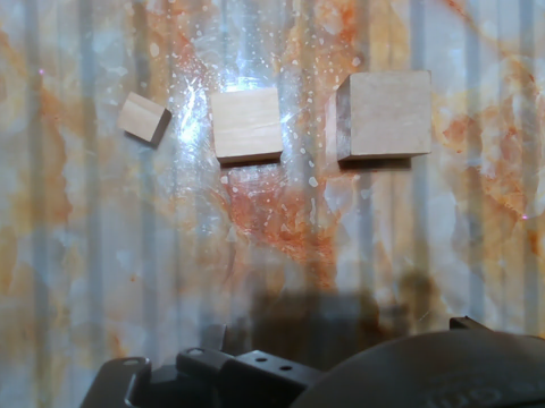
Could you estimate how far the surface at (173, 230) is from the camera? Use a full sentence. The camera depth at the surface at (173, 230) is 42.4 cm.
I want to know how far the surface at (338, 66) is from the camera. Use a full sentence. The camera's distance to the surface at (338, 66) comes out to 42.9 cm.
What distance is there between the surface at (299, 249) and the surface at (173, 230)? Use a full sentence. The segment joining the surface at (299, 249) and the surface at (173, 230) has a length of 10.7 cm.
